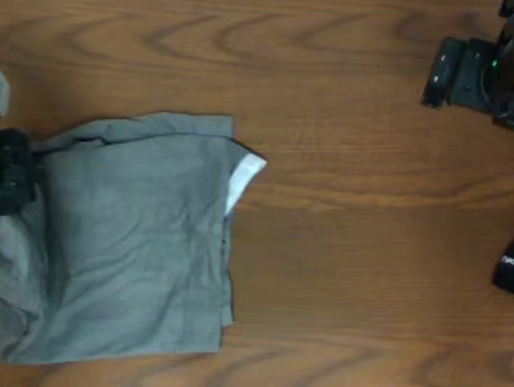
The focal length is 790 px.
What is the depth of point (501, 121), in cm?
74.3
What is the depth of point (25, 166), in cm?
65.8
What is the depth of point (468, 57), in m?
0.741
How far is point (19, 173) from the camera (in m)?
0.659
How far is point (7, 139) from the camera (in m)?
0.664
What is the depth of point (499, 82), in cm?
68.8
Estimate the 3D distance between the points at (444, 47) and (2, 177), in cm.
44.0
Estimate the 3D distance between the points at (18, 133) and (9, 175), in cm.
3.6
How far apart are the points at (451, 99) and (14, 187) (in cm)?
41.2
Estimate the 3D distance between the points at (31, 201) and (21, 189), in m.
0.014
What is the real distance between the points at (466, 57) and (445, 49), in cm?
2.9
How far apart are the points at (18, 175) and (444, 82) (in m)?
0.418
